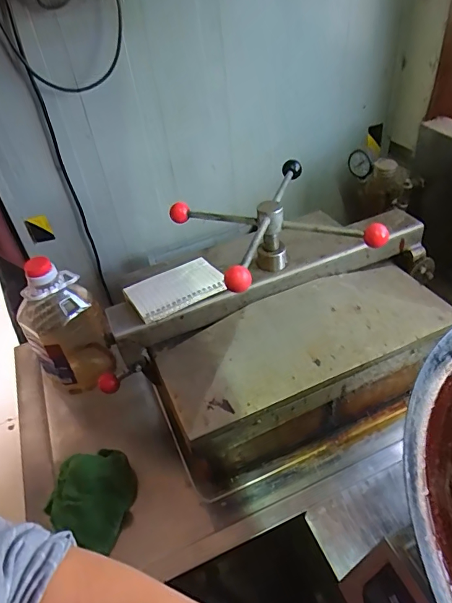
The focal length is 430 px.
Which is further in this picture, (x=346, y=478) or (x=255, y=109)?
(x=255, y=109)

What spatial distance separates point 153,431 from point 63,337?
27.6cm

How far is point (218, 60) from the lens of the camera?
88.8 centimetres

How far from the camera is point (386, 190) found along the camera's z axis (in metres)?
0.89

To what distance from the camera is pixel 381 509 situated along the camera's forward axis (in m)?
0.60

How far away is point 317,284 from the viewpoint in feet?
2.28

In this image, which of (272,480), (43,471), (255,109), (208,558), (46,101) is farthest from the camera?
(255,109)

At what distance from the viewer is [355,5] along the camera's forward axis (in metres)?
0.84

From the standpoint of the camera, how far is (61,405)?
81.9 cm

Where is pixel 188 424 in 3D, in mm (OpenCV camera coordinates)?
(-49, 161, 564)

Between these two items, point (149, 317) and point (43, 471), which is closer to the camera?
point (149, 317)

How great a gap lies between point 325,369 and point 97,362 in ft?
1.59

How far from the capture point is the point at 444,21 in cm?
87.1

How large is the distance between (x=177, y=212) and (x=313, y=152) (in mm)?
531

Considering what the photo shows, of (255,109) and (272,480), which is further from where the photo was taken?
(255,109)

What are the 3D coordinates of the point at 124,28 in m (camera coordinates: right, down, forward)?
(-0.170, -0.456, 0.718)

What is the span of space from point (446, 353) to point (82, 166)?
3.168ft

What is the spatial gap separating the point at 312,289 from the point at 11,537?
0.52m

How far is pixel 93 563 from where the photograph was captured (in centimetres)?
30.4

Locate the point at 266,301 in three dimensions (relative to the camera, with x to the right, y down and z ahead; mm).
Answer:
(64, 0, 678)

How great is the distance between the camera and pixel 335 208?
3.729 ft

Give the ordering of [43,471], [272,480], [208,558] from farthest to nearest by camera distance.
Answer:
1. [43,471]
2. [272,480]
3. [208,558]

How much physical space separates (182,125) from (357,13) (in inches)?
16.04
